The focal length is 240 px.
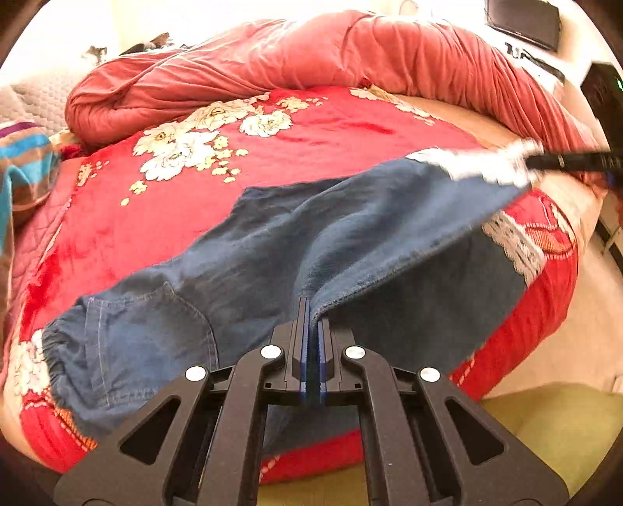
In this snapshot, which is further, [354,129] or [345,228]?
[354,129]

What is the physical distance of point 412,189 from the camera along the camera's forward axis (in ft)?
0.601

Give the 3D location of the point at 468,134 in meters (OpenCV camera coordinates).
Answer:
(0.338, -0.243, 0.390)

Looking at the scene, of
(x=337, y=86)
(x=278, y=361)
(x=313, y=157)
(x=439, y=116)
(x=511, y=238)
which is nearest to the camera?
(x=278, y=361)

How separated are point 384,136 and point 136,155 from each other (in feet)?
1.660

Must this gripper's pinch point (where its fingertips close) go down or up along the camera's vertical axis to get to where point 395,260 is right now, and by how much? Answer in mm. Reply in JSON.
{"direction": "up", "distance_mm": 28}

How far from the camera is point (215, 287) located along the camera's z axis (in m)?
0.164

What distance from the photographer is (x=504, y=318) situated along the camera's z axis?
15.8 cm

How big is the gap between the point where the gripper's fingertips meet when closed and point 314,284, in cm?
1.7

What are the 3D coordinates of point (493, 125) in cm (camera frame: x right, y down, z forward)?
(54.9, -36.8, 49.2)

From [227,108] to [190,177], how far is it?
0.296 m

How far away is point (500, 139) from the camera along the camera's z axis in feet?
1.406

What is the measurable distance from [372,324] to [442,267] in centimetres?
8.2

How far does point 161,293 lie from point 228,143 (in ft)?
0.947

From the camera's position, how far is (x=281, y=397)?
0.065m

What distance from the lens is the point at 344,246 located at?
0.153 m

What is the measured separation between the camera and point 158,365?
13.5 centimetres

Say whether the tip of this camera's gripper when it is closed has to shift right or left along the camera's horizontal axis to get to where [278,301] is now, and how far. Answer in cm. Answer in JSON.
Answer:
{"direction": "left", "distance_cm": 2.3}

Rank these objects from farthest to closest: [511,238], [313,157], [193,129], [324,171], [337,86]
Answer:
[337,86] > [193,129] > [313,157] > [324,171] > [511,238]

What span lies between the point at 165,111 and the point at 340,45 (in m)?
0.531

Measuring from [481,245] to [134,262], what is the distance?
371mm

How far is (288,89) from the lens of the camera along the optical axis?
0.538m

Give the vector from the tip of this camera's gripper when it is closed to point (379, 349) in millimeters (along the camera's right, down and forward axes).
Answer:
(47, 34, 19)

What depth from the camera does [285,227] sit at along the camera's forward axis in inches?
7.58

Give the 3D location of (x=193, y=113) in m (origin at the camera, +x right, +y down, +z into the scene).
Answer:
(-0.295, -0.339, 0.483)

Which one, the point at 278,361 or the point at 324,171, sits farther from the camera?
the point at 324,171

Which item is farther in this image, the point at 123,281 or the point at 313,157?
the point at 313,157
